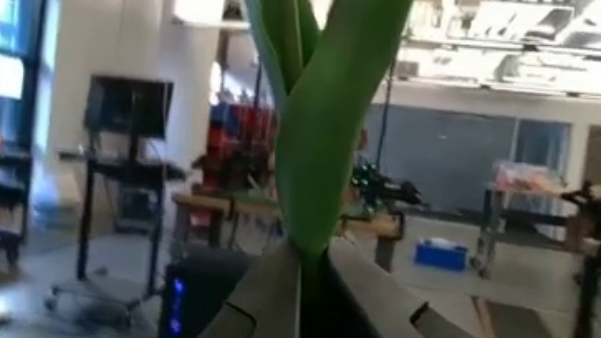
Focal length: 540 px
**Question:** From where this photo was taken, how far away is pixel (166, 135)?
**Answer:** 318 centimeters

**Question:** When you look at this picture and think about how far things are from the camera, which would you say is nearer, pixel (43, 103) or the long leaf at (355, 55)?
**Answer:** the long leaf at (355, 55)

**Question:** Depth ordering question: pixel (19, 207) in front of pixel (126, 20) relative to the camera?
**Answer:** yes

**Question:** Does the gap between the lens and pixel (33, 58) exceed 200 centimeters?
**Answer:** yes

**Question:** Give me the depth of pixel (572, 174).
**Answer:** 485 centimeters

